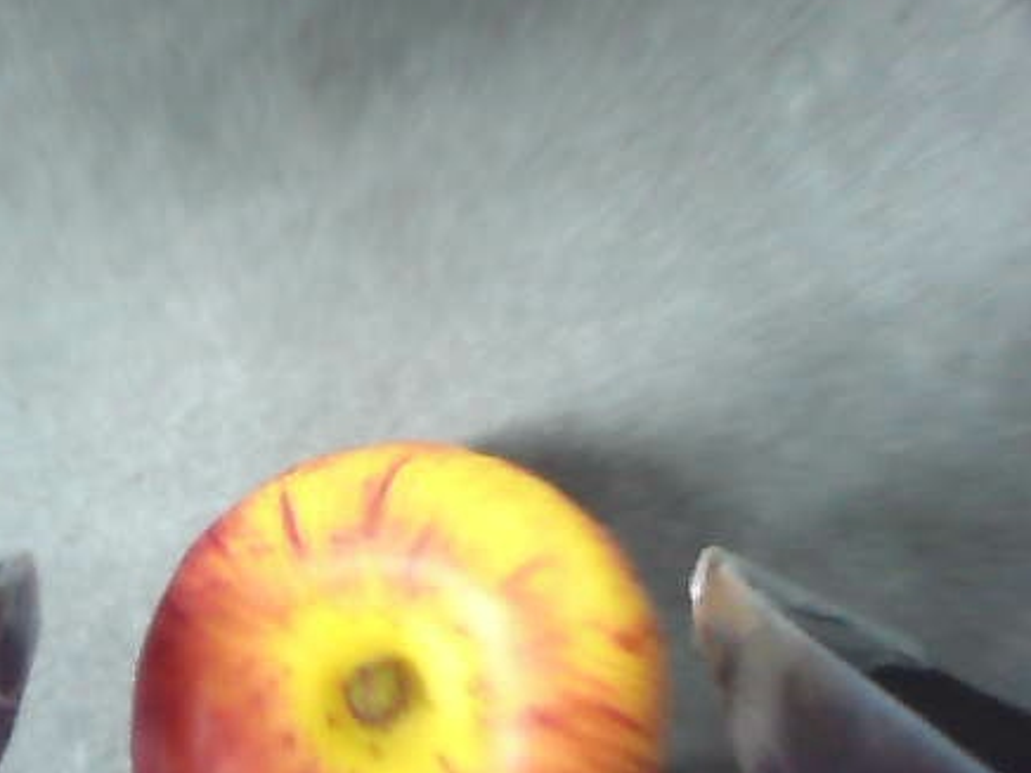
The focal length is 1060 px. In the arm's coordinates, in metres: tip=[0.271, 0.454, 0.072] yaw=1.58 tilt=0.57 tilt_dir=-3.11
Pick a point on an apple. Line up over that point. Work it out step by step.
Apple: pixel (398, 684)
Where the gripper would land: (372, 581)
Gap right in the picture ≈ 0.003 m
Gap up in the picture ≈ -0.012 m
Picture right, in the arm's axes = (cos(yaw), sin(yaw)) = (cos(1.58), sin(1.58)) = (-0.009, 1.000)
Picture up, in the arm's axes = (-sin(yaw), cos(yaw)) = (-1.000, -0.009)
Move = gap right × picture right + gap up × picture up = 0.003 × (-0.009, 1.000) + (-0.012) × (-1.000, -0.009) = (0.012, 0.003) m
Goal = tip + move = (0.271, 0.454) + (0.012, 0.003) = (0.283, 0.457) m
Distance to move = √(0.012² + 0.003²) = 0.012 m
Lined up already (within 0.02 m)? 0.012 < 0.02, so yes
